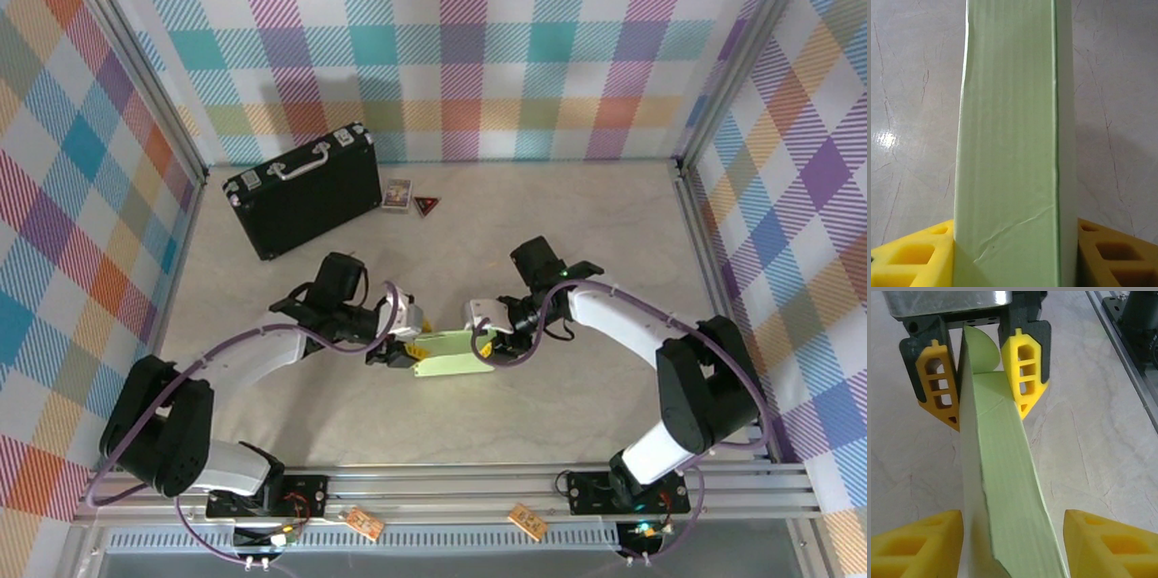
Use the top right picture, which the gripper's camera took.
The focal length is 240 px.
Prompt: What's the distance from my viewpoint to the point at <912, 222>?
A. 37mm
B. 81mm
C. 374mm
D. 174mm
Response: D

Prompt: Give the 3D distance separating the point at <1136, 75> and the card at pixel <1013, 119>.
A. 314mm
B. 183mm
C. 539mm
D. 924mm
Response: B

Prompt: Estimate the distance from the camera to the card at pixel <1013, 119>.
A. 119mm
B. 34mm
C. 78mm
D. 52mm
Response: C

